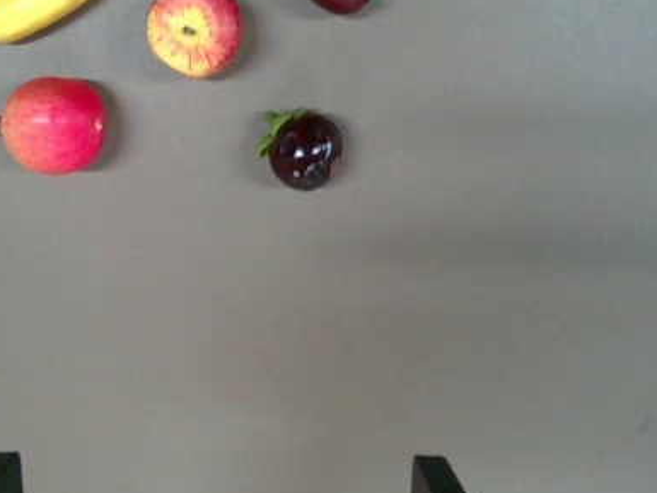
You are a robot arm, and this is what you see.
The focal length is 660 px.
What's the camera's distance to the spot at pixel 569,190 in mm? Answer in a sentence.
Measured from the camera, the spot at pixel 569,190 is 576 millimeters away.
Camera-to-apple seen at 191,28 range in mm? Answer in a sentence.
Relative to the camera, the apple seen at 191,28 sits at a depth of 462 millimeters.
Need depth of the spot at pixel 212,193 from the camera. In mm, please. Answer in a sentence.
The z-distance from the camera to the spot at pixel 212,193 is 559 millimeters.
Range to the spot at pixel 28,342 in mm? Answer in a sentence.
The spot at pixel 28,342 lies at roughly 588 millimeters from the camera.
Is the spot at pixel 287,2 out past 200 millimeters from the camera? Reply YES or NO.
YES
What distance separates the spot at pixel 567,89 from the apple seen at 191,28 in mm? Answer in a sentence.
The distance of the spot at pixel 567,89 from the apple seen at 191,28 is about 304 millimeters.
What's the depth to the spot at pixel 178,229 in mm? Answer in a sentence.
The spot at pixel 178,229 lies at roughly 566 millimeters from the camera.
